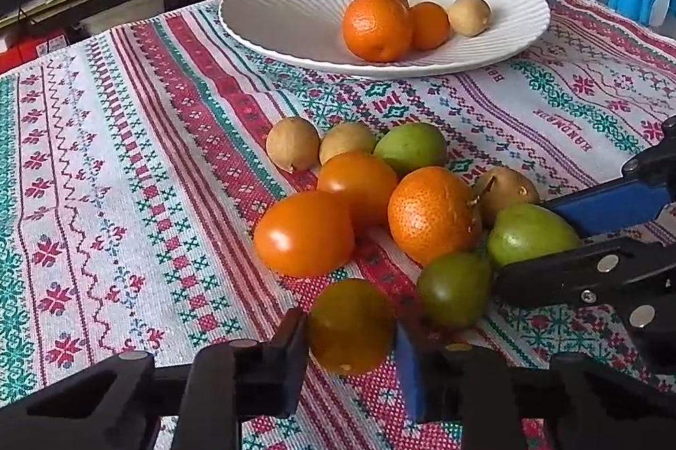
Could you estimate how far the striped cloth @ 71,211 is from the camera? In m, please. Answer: 0.212
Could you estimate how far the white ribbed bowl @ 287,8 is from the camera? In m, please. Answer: 0.334
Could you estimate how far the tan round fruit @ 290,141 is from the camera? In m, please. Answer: 0.230
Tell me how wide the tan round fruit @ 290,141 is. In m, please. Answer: 0.025
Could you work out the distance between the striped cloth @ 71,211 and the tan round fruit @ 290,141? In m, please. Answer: 0.109
